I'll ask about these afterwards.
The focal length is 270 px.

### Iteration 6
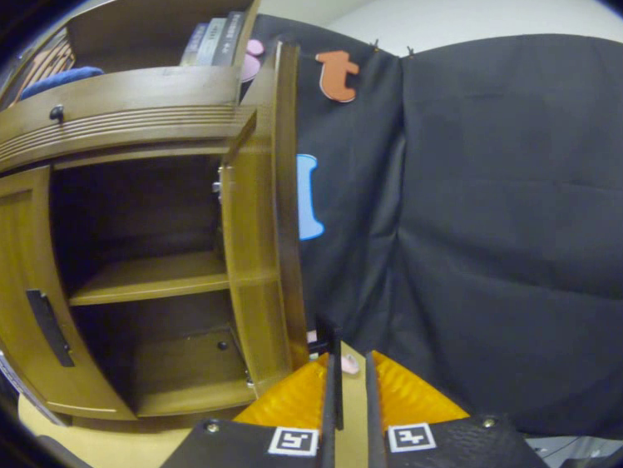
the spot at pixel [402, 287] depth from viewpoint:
107.3 cm
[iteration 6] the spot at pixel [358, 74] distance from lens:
90.2 cm

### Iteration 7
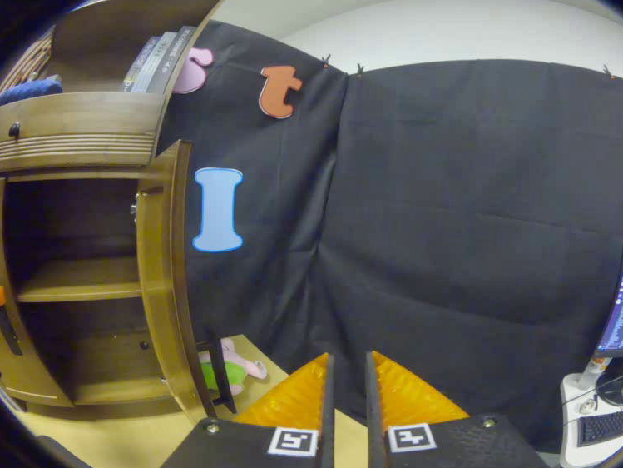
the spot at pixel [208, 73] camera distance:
72.3 cm
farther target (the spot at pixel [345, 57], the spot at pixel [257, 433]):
the spot at pixel [345, 57]
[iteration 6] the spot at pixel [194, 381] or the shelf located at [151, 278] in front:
the shelf located at [151, 278]
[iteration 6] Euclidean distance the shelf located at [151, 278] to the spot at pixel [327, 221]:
60.5 cm
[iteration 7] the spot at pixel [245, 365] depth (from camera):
62.0 cm
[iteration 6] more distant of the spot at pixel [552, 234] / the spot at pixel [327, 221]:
the spot at pixel [327, 221]
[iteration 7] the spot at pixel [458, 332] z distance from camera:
69.1 cm
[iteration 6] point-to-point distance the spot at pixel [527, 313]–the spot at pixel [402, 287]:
55.6 cm
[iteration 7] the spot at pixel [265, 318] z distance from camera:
102.9 cm
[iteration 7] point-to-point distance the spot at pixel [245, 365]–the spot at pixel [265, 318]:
40.9 cm
